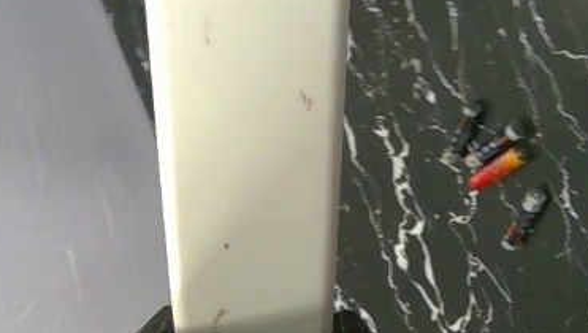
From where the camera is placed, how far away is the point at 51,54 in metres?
0.799

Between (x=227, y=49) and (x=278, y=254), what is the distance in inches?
1.37

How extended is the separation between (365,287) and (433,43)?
22.0 cm

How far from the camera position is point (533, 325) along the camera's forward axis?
42.1 cm

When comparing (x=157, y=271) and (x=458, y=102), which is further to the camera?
(x=157, y=271)

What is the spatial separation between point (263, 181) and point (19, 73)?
0.739m

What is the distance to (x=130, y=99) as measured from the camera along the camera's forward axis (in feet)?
2.732

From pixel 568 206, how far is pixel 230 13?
0.322 meters

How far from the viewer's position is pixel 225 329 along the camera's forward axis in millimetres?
120

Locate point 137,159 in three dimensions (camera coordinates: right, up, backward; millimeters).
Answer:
(-186, 7, -821)

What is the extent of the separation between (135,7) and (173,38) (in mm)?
681

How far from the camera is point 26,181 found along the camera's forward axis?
2.475 ft

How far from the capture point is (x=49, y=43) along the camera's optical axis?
80.0cm

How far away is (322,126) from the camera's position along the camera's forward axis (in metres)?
0.107

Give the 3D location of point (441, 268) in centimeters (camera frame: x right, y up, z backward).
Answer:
(10.3, -7.2, -47.6)

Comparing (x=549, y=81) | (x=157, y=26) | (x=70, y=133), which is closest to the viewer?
(x=157, y=26)

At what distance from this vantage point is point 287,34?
101 mm

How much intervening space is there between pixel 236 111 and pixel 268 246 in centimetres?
2.4

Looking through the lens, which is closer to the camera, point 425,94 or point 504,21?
point 504,21

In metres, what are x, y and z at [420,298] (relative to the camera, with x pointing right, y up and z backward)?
(0.094, -0.099, -0.505)

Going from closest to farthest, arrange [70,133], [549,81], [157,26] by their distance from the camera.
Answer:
[157,26] → [549,81] → [70,133]

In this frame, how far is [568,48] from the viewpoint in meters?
0.351

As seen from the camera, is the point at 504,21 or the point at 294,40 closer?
the point at 294,40
